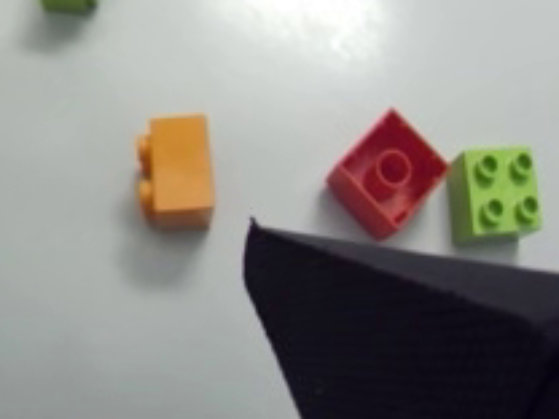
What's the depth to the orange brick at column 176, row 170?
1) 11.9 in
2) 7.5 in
2
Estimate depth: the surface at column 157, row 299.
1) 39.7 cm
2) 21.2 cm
2
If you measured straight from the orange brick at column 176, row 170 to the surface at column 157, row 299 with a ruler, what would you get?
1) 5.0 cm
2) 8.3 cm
1
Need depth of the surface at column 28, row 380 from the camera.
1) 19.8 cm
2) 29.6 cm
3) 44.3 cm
1
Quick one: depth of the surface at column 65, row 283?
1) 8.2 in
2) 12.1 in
1
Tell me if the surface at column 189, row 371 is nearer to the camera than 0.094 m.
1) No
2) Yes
1
